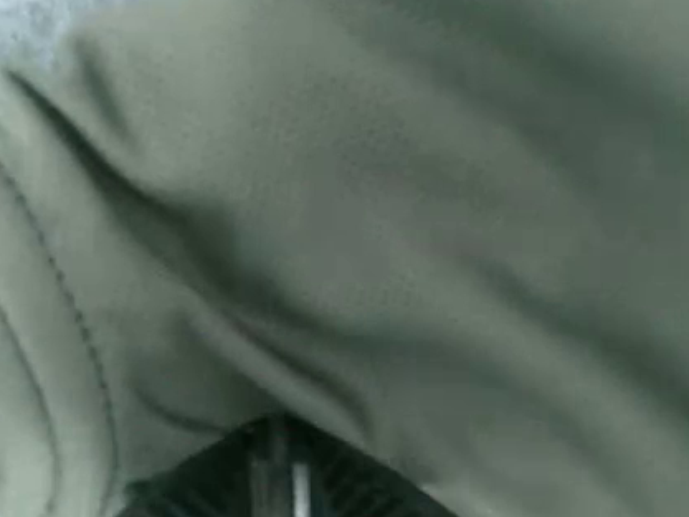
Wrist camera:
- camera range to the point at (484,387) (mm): 144
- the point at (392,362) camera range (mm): 143
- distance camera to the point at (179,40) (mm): 128
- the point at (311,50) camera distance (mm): 129
